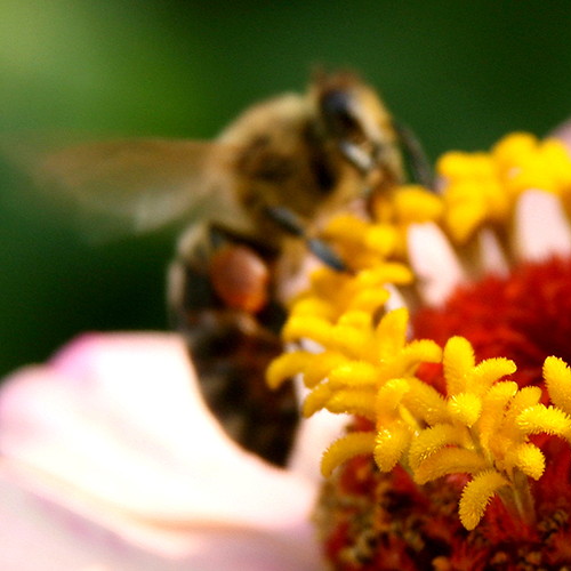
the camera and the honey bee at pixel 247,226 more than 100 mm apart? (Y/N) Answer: N.
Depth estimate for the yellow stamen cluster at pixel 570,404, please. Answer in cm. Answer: 6.2 cm.
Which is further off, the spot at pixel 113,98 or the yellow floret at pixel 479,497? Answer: The spot at pixel 113,98.
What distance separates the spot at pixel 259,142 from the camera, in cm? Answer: 7.3 cm.
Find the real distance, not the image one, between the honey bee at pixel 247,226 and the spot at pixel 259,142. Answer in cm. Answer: 0.3 cm.
